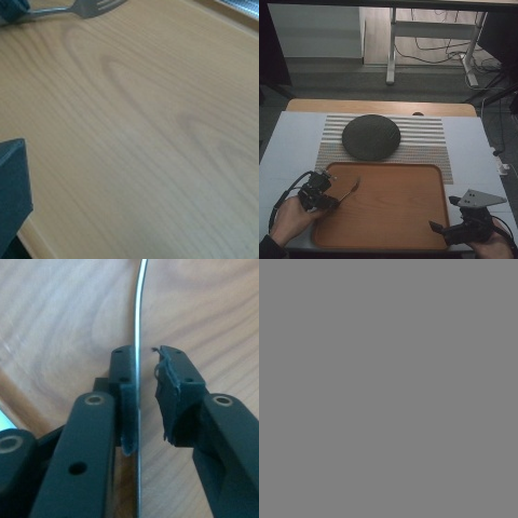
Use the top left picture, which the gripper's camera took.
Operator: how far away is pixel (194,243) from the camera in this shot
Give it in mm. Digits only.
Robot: 182
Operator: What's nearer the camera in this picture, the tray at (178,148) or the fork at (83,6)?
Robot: tray
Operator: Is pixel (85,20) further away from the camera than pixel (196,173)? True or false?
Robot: true
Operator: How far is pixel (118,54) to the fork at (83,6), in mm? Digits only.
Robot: 80
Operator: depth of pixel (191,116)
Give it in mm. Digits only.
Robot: 234
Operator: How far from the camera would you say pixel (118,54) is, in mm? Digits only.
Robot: 285
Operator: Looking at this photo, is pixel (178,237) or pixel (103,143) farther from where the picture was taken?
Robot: pixel (103,143)
